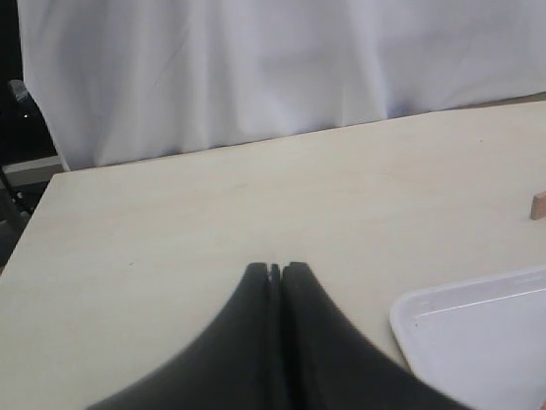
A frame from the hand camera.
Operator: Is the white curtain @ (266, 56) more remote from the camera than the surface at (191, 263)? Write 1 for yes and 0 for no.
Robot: 1
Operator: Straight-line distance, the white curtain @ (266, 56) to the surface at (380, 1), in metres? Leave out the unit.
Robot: 0.148
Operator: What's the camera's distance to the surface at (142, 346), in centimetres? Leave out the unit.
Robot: 36.3
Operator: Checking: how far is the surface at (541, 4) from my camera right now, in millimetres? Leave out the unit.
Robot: 584
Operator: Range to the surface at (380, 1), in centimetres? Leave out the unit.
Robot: 56.4
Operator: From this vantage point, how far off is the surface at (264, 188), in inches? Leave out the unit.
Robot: 21.1
